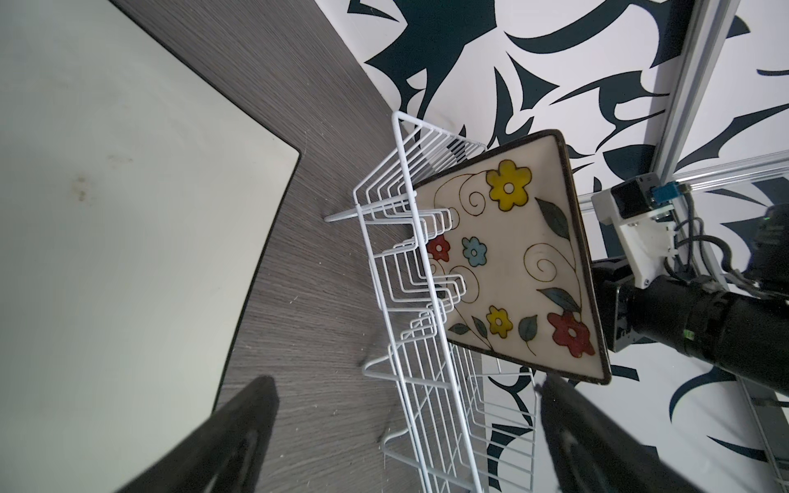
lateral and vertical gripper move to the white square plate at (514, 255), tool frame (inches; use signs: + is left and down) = [-5, 2]
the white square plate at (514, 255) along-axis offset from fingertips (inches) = 7
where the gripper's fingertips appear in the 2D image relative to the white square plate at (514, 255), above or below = below
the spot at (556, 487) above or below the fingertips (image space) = below
